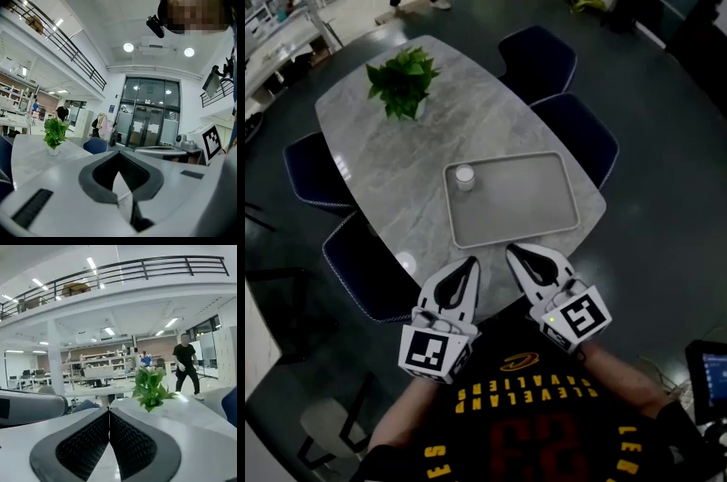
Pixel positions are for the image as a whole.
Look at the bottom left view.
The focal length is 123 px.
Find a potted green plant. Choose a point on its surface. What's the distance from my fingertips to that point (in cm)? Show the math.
Where the fingertips would meet: pixel (101, 405), depth ≈ 10.7 cm
Potted green plant: pixel (150, 386), depth ≈ 54.9 cm
Ahead = object depth - fingertip depth = 54.9 - 10.7 = 44.2 cm
Right of the fingertips ≈ 20.4 cm
Down from the fingertips ≈ 13.1 cm
Straight-line distance = √(ahead² + right² + down²) = √(44.2² + 20.4² + 13.1²) = 50.4 cm
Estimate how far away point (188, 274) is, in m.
2.70
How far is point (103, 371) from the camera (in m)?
2.81
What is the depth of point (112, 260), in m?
4.90
